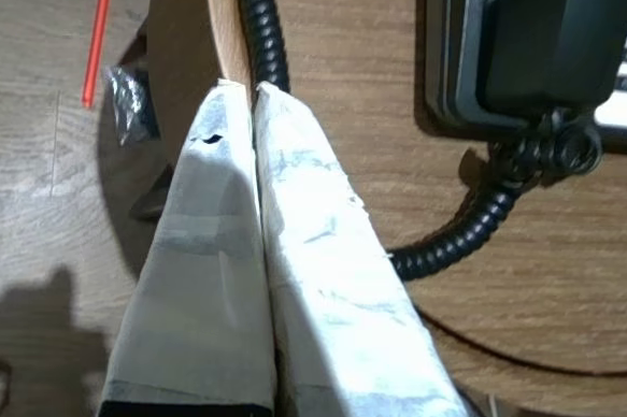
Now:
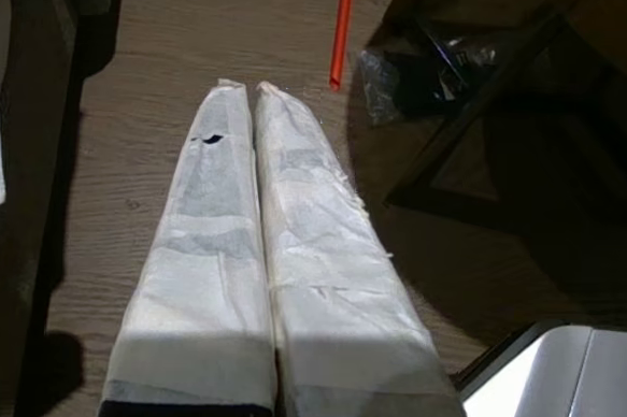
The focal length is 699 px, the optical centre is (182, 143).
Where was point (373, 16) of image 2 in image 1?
[128, 31]
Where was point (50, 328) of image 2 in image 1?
out of view
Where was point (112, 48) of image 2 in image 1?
out of view
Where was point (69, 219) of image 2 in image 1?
out of view
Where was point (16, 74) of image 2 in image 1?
out of view
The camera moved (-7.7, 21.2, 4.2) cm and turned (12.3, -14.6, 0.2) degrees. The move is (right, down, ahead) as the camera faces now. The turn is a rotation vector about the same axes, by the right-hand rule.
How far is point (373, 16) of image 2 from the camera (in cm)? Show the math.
Same point in image 1: (128, 31)
Lens distortion: small
With the camera's turn undone = (128, 31) rotated by (-12.3, 14.6, -0.2) degrees = (308, 182)
Shift in y = 182 - 16 = 166 px
Pixels from centre = 182 - 143 = 39 px
Depth = (focal length * move down - pixels from centre * move ahead) / shift = (699 * 21.2 - 39 * 4.2) / 166 = (14818.8 - 163.8) / 166 = 14655 / 166 = 88.3 cm
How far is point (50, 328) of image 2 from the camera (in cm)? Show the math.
Same point in image 1: out of view, so can't triangulate
Estimated depth ≈ 75.8 cm
